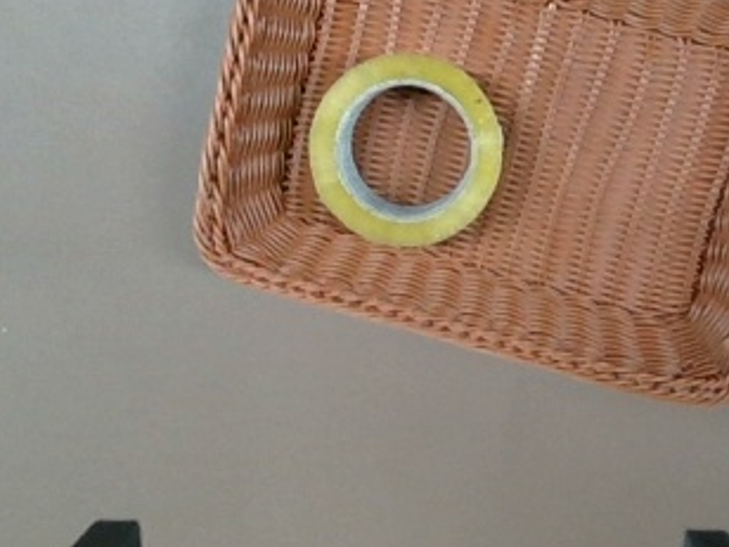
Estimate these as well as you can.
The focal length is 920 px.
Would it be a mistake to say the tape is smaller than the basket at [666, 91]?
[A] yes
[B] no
[B]
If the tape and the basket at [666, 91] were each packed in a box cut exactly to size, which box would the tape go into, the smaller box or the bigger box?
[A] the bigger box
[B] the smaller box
[B]
